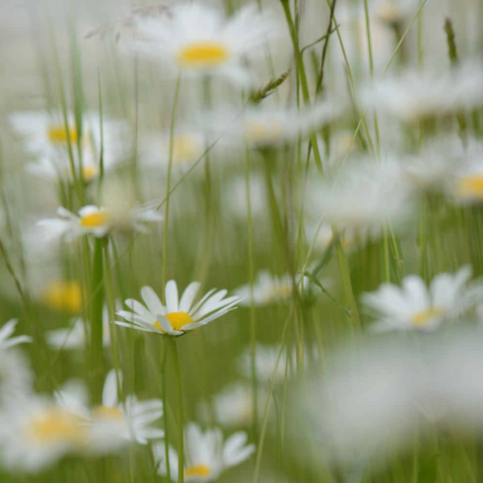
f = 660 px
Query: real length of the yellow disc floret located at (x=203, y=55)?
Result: 1.9 cm
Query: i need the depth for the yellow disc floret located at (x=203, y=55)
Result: 23.5 cm
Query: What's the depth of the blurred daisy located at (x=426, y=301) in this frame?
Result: 19.4 cm
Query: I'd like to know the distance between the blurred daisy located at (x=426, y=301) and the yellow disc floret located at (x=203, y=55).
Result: 11.3 cm
